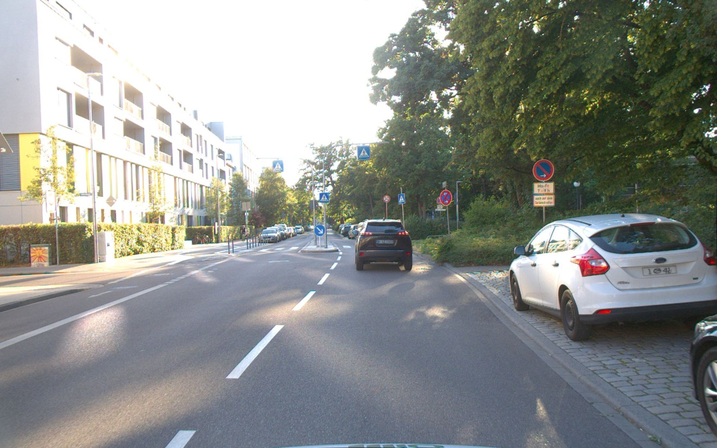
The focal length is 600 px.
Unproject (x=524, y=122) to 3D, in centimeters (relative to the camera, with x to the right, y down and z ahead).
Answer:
(396, -230, 1486)

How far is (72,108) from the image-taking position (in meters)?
37.2

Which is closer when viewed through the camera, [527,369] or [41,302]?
[527,369]

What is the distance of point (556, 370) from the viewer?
6269mm

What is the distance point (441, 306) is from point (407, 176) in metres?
40.2

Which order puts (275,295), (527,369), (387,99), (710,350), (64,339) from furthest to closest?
(387,99) → (275,295) → (64,339) → (527,369) → (710,350)

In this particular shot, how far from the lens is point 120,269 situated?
961 inches

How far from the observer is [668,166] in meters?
15.3

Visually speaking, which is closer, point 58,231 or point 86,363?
point 86,363

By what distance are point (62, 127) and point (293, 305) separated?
30442 mm

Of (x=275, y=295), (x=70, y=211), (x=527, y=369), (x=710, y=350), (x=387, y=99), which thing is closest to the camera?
(x=710, y=350)

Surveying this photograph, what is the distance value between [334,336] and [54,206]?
2614 centimetres

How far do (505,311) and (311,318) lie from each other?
10.9 feet

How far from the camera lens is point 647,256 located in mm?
6902

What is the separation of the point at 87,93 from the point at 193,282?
92.6 feet

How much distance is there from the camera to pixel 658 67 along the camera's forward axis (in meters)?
12.8

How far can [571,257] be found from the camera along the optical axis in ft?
25.0

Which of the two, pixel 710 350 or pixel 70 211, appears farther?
pixel 70 211

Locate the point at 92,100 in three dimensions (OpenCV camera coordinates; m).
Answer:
(-18.22, -7.65, 40.40)

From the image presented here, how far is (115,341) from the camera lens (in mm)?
8124

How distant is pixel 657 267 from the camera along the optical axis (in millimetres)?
6885

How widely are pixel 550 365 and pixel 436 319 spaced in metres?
3.11

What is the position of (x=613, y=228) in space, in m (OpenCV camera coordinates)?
(3.03, 0.09, 7.33)
